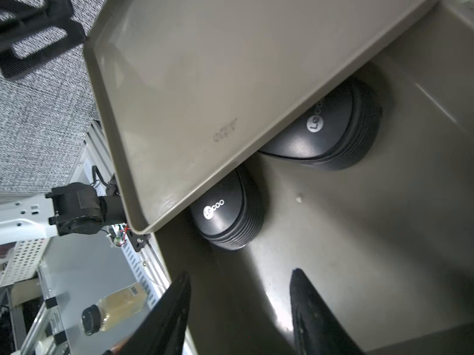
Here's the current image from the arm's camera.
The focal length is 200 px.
What's the sideways correction so the jaws line up with the black mouse at pixel (328,138) (cm)? -> Just about 5.3 cm to the right.
Work out how far the black mouse at pixel (328,138) is from the camera's viewpoint. (in cm) -> The black mouse at pixel (328,138) sits about 11.5 cm away.
